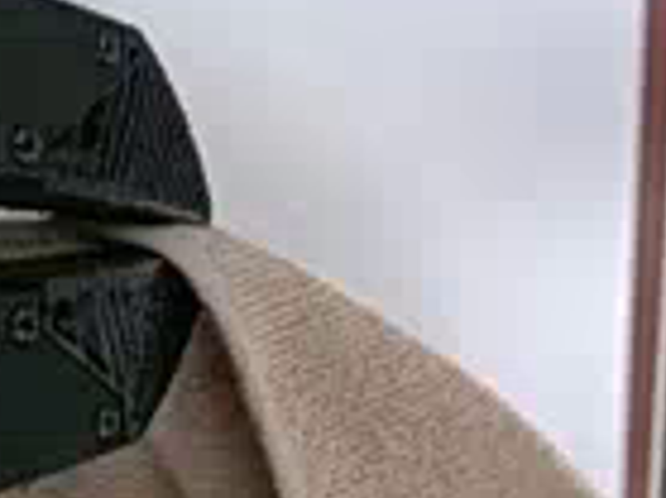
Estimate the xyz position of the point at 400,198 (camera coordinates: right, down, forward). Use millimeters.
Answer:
(26, -19, 387)

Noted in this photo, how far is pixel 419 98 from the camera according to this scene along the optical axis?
38.9cm

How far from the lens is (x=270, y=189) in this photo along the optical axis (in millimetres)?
335

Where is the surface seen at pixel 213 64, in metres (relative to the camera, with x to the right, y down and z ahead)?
(-0.033, -0.053, 0.313)

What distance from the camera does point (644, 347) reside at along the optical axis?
2.937m

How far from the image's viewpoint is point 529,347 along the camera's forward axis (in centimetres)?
47.0

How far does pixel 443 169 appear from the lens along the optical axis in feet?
1.331

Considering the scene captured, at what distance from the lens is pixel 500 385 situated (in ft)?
1.488

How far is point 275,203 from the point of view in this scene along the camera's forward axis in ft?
1.109

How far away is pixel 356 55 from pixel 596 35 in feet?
0.579

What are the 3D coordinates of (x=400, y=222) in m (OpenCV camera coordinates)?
(0.026, -0.010, 0.388)

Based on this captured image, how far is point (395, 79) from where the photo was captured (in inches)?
14.84

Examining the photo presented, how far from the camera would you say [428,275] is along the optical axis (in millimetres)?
404
